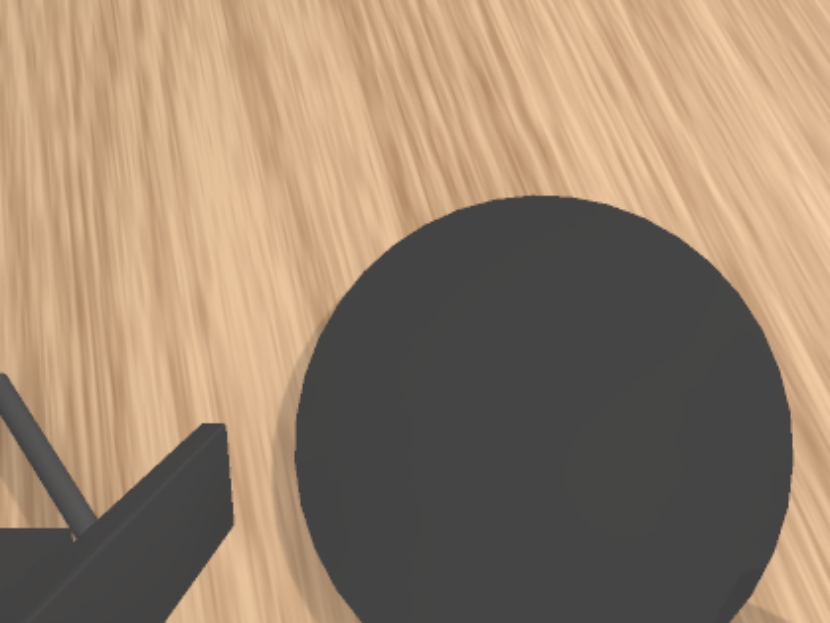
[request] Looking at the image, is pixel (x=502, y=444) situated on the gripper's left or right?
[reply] Left!
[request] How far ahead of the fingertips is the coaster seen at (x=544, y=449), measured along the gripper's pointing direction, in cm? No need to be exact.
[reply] Approx. 2 cm.
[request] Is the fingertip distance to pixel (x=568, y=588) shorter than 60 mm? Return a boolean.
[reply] True
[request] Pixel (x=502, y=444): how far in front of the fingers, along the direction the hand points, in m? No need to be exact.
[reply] Something like 0.02 m.
